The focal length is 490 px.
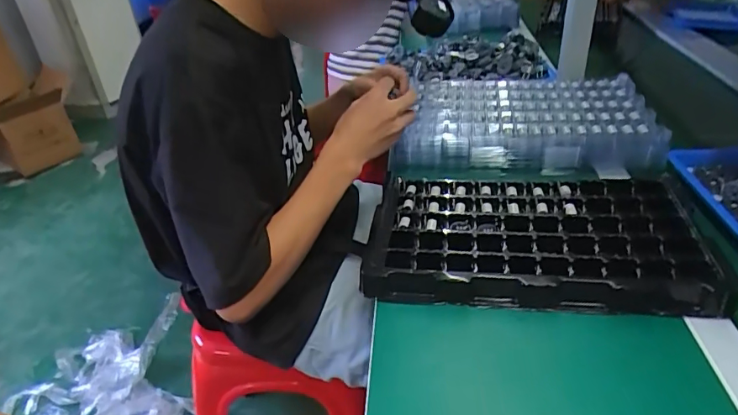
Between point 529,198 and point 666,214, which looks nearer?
point 666,214

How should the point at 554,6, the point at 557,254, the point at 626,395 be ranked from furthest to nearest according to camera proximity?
the point at 554,6 → the point at 557,254 → the point at 626,395

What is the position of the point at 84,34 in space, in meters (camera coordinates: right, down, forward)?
(-1.324, -0.804, 2.301)

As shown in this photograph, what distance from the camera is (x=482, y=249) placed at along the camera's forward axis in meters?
0.539

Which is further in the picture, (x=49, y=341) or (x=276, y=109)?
(x=49, y=341)

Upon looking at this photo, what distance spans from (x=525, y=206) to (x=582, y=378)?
0.232 meters

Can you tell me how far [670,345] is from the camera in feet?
1.433

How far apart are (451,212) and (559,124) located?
23.1 centimetres

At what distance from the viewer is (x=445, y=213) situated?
599 mm

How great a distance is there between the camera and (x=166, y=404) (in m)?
1.202

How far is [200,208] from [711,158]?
2.212ft

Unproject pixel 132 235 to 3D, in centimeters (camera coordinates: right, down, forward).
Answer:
(-90.3, 10.7, 188.8)

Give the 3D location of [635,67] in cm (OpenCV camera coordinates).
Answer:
(70.0, -36.8, 130.2)

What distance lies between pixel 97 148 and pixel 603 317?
2.255m

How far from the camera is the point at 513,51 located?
36.79 inches

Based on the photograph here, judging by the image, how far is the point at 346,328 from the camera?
69.4 cm

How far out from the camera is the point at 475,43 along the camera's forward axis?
992 mm

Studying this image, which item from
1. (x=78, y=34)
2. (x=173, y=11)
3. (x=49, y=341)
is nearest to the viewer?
(x=173, y=11)

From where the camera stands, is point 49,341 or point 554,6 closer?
point 554,6

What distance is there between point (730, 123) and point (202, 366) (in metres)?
1.473

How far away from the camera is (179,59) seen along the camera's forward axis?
0.550 metres

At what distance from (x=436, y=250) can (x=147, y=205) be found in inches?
14.28

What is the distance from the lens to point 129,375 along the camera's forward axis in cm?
124.8
